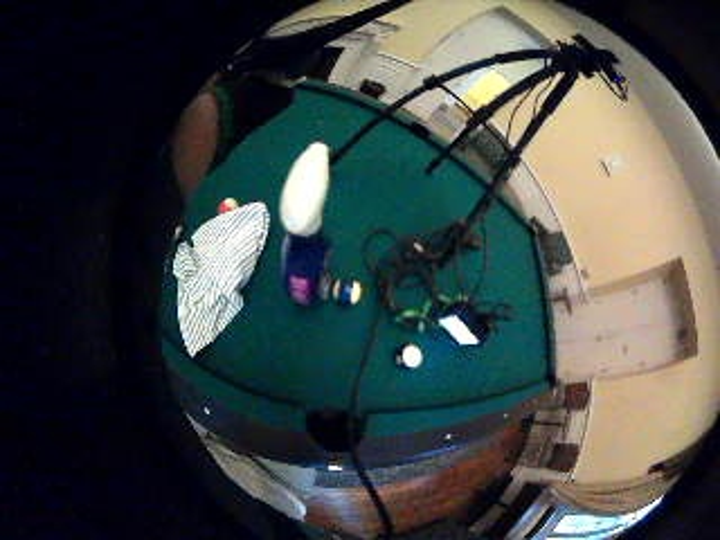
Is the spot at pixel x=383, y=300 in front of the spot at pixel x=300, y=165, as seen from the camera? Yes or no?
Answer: no
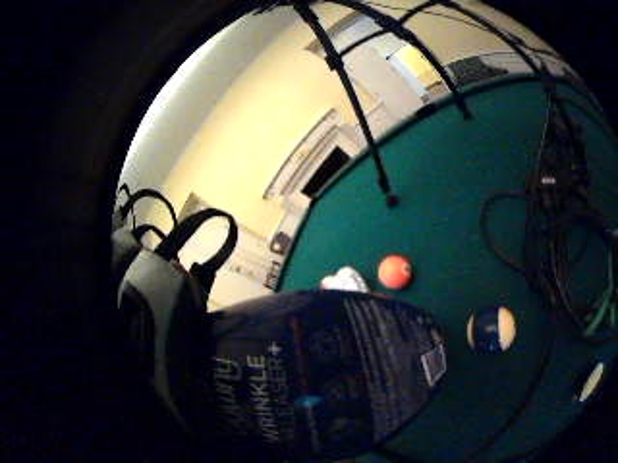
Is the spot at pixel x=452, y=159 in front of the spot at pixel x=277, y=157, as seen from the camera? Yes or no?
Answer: yes
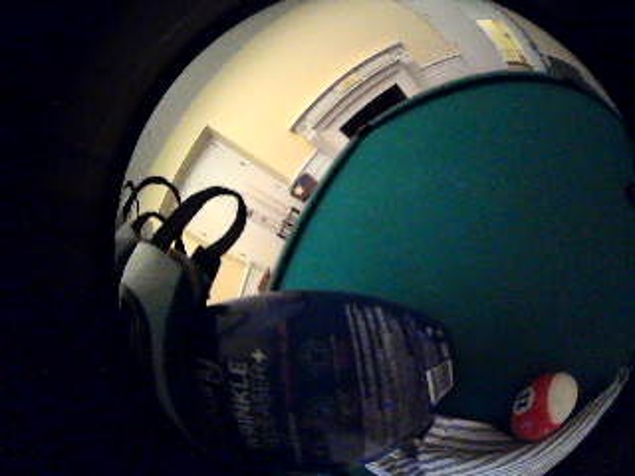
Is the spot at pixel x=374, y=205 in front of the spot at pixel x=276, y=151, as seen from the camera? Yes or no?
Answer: yes
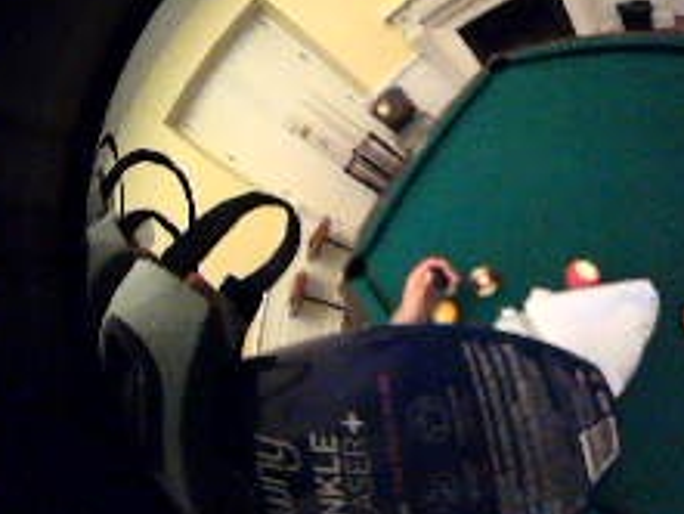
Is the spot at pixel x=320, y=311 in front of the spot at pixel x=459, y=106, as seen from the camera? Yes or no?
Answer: no
